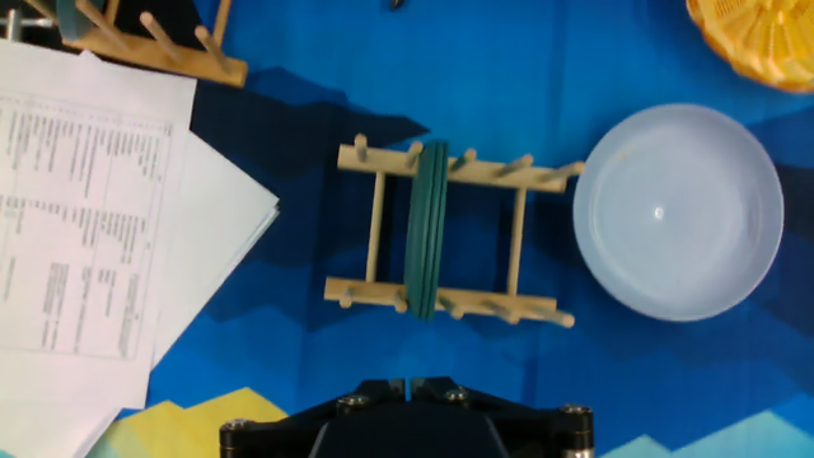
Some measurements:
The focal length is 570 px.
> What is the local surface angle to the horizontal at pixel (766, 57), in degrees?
~23 degrees.
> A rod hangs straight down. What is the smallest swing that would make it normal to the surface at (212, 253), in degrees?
~1 degree.
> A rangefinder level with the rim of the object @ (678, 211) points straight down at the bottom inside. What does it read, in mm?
~20 mm.
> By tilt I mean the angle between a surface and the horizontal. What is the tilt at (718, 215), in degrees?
~3 degrees.
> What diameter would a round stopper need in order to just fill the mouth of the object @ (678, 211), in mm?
~180 mm.
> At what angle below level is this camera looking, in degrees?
~85 degrees.
